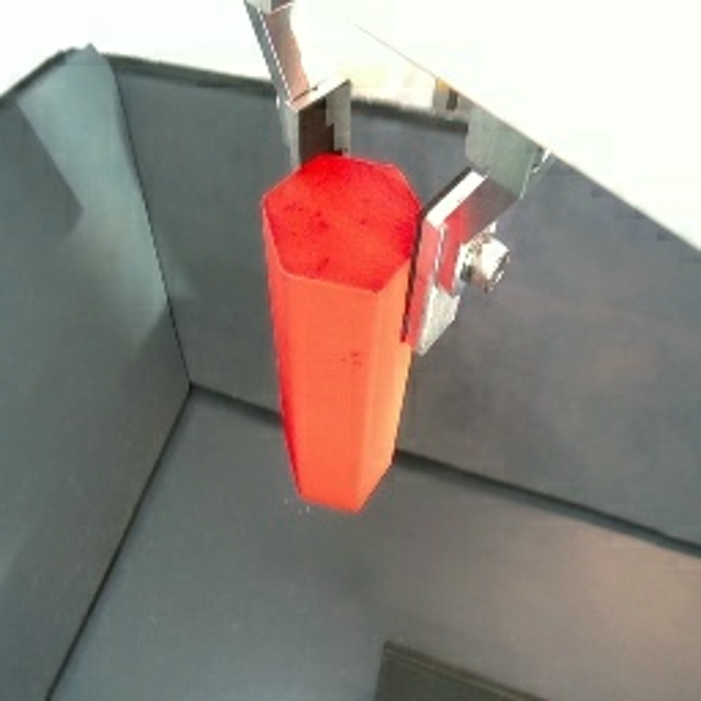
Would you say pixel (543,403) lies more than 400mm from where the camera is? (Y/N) N
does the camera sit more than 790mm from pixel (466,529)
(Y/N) N
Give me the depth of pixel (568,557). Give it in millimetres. 330
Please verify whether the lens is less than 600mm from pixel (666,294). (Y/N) Y
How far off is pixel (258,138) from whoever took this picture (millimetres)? 363
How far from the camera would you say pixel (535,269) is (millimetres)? 333
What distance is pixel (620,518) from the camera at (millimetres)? 344
